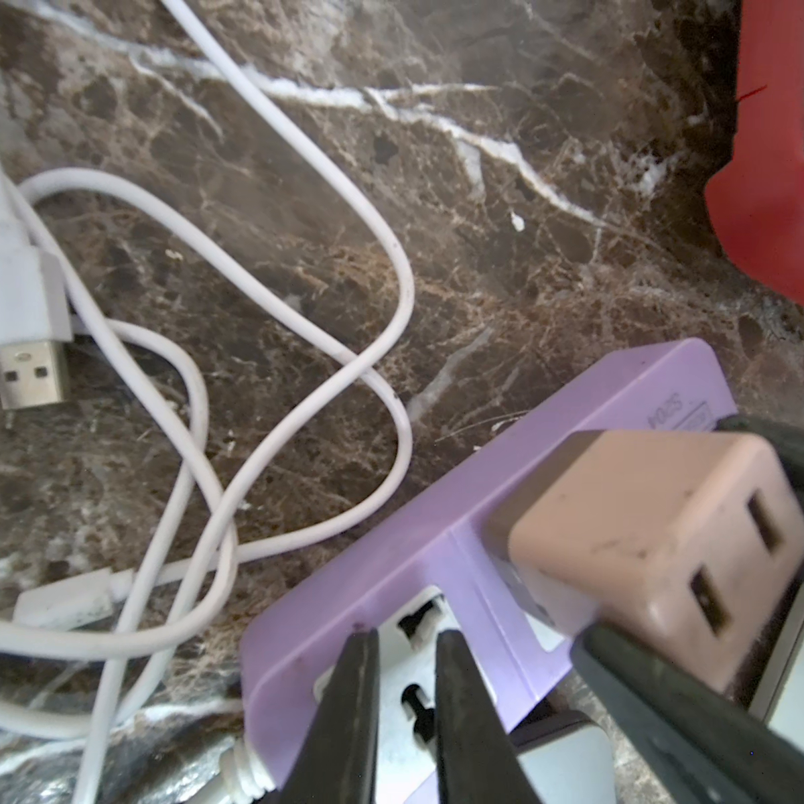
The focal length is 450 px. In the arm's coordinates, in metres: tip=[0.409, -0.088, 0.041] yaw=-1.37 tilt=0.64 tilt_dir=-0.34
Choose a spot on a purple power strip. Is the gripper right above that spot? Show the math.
Purple power strip: at (390, 556)
Where the gripper would land: (393, 643)
Offset right in the picture ≈ 0.002 m
Offset up in the picture ≈ 0.016 m
Picture right, in the arm's axes = (cos(yaw), sin(yaw)) = (cos(-1.37), sin(-1.37)) = (0.199, -0.980)
Picture up, in the arm's axes = (-sin(yaw), cos(yaw)) = (0.980, 0.199)
Move = offset right × picture right + offset up × picture up = 0.002 × (0.199, -0.980) + 0.016 × (0.980, 0.199) = (0.016, 0.001) m
New position = tip + move = (0.409, -0.088) + (0.016, 0.001) = (0.425, -0.087) m
Distance to move = √(0.016² + 0.001²) = 0.016 m
Lined up (within 0.02 m)? 0.016 < 0.02, so yes
